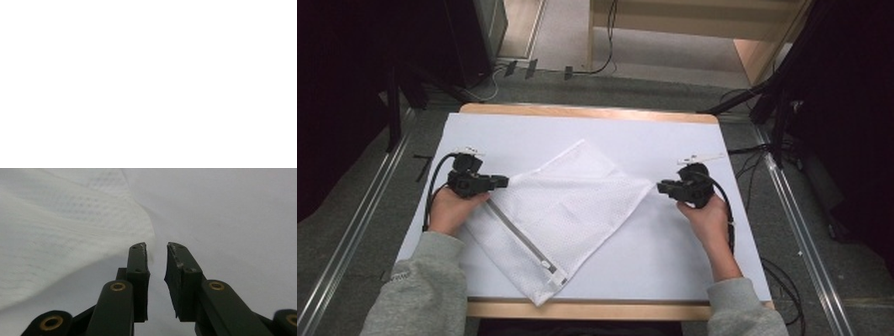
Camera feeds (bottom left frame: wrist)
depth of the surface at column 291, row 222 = 16 centimeters
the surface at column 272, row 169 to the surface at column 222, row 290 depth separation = 11 centimeters
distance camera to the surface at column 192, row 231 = 17 centimeters
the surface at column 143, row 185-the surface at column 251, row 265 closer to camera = the surface at column 251, row 265
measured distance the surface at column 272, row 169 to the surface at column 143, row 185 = 13 centimeters
